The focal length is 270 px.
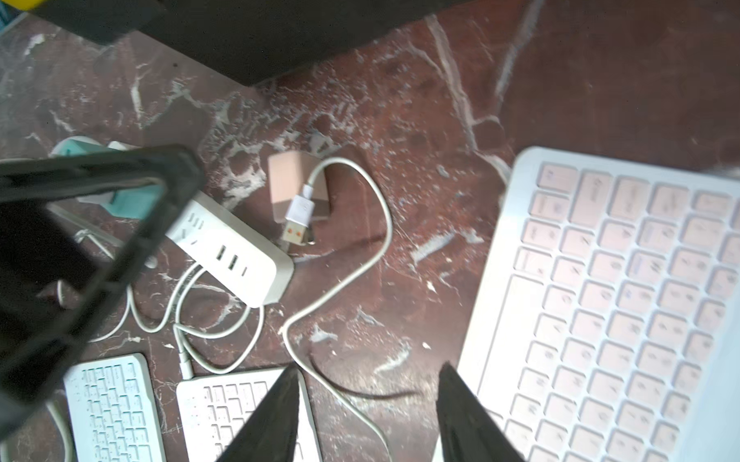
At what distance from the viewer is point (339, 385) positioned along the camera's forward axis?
22.5cm

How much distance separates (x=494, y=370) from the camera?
183 millimetres

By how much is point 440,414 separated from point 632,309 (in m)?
0.141

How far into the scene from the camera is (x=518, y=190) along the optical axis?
0.566ft

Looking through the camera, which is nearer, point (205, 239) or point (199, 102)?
point (205, 239)

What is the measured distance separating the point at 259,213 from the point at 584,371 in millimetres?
256

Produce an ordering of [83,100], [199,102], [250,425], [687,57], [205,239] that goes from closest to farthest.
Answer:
[250,425] < [687,57] < [205,239] < [199,102] < [83,100]

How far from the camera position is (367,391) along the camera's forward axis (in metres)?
0.217

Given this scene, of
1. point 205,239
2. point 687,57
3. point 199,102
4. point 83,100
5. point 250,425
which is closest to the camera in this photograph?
point 250,425

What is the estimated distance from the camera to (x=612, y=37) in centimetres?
15.7

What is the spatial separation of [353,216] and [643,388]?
7.80 inches

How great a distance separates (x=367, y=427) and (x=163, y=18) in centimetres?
28.2

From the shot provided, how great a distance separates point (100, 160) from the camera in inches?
3.41

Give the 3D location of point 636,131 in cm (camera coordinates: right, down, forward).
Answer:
(15.1, -5.3, 15.6)

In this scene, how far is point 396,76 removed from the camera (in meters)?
0.197

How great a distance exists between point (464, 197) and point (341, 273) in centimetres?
10.7

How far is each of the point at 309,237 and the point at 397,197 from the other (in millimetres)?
77

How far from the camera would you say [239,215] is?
25.0 cm

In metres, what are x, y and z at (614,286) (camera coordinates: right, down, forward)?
(0.140, 0.030, 0.161)

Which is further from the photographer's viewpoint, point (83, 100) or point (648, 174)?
point (83, 100)

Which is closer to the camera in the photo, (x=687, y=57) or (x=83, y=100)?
(x=687, y=57)

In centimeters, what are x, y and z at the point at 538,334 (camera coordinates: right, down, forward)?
(10.4, 6.0, 17.3)

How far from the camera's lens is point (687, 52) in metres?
0.147
